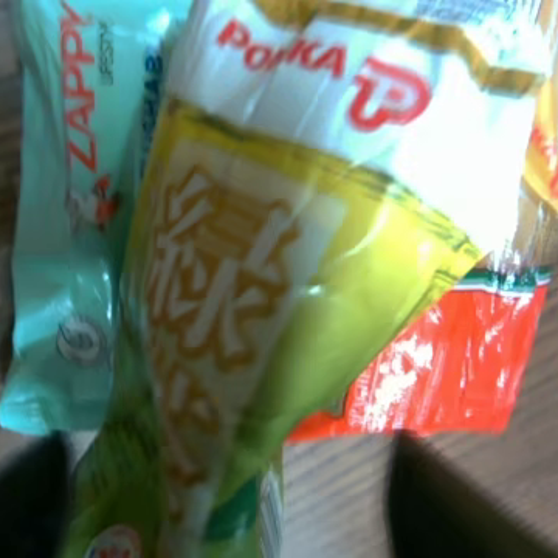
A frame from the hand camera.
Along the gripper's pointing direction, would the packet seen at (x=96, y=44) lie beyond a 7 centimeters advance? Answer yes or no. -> No.
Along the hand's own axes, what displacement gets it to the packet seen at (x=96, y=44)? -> Shift 2.2 centimeters to the left, 7.1 centimeters up and 3.3 centimeters forward.
